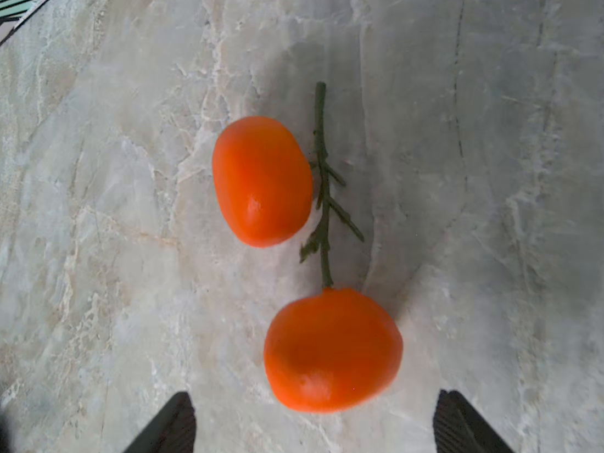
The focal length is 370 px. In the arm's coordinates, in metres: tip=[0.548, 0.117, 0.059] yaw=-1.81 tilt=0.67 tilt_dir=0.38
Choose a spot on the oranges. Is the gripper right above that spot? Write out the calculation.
Oranges: pixel (333, 350)
Spot straight below the gripper: (322, 397)
Error right in the image ≈ 0.003 m
Error up in the image ≈ 0.013 m
Image right, in the arm's axes = (cos(yaw), sin(yaw)) = (cos(-1.81), sin(-1.81)) = (-0.237, -0.972)
Image up, in the arm's axes = (-sin(yaw), cos(yaw)) = (0.972, -0.237)
Move = error right × image right + error up × image up = 0.003 × (-0.237, -0.972) + 0.013 × (0.972, -0.237) = (0.012, -0.006) m
New position = tip + move = (0.548, 0.117) + (0.012, -0.006) = (0.560, 0.111) m
Distance to move = √(0.012² + (-0.006)²) = 0.013 m
Lined up (within 0.02 m)? 0.013 < 0.02, so yes
